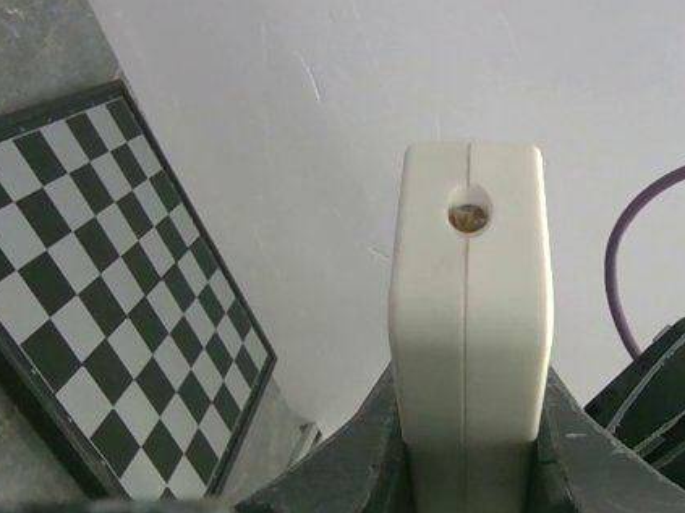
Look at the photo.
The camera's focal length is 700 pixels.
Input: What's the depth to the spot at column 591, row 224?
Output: 74.3 cm
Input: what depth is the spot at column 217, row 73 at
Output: 77.4 cm
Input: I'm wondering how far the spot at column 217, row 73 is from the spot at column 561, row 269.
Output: 42.3 cm
